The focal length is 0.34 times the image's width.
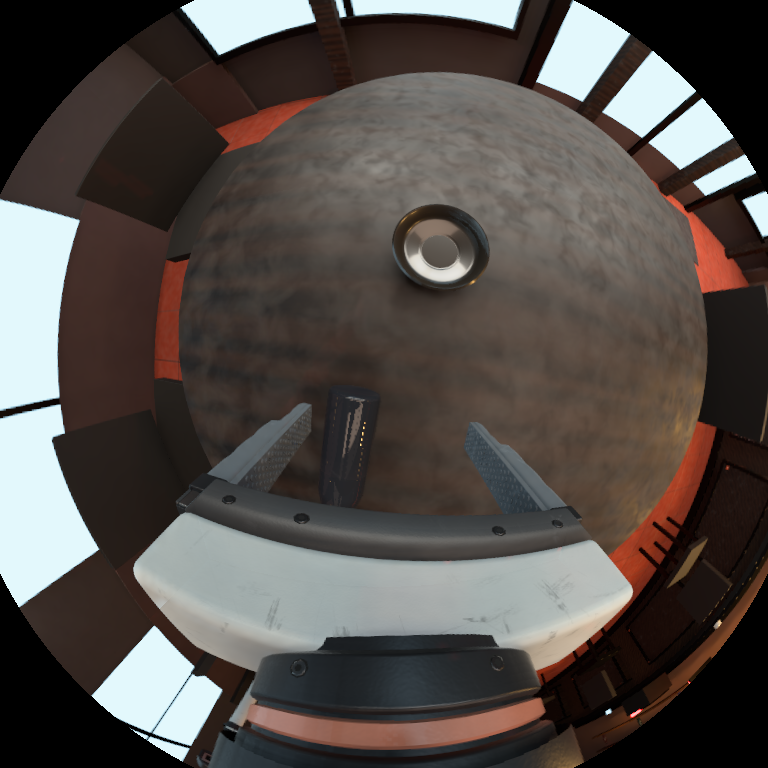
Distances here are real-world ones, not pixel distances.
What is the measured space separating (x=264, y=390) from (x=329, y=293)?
0.451 ft

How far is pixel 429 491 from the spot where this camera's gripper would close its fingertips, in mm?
132

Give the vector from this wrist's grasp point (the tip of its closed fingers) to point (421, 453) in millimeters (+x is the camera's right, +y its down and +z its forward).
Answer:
(37, 43, 75)

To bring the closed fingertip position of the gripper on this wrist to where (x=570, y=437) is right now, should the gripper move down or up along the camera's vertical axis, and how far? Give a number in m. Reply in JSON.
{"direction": "down", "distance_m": 0.032}

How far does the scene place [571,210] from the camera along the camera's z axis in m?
0.23

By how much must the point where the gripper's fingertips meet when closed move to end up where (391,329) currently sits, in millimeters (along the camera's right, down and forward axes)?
(3, -93, 62)

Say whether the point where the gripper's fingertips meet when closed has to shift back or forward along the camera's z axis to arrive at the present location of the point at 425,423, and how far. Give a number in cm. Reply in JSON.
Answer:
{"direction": "forward", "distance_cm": 7.1}

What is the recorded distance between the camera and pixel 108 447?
420 millimetres

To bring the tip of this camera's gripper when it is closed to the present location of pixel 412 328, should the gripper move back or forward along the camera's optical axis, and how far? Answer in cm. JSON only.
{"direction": "forward", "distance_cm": 6.0}

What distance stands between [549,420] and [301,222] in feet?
1.25

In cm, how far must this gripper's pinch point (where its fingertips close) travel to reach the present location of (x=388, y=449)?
8.7

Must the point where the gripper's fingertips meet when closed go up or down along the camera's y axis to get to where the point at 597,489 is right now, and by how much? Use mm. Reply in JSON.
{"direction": "down", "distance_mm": 121}

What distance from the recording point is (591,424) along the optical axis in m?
0.26

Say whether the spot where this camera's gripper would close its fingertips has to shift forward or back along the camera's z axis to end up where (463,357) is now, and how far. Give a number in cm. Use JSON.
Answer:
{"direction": "forward", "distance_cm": 5.9}

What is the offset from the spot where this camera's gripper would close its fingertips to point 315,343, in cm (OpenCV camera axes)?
(-8.0, -8.0, 7.1)

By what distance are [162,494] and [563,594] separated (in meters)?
0.96

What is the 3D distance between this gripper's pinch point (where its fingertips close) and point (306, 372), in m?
0.13

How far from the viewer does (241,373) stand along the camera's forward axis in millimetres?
288

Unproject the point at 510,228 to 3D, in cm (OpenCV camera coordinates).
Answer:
(14.9, -18.3, 24.0)

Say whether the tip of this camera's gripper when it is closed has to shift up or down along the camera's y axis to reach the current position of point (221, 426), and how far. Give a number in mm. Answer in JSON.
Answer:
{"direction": "down", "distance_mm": 23}
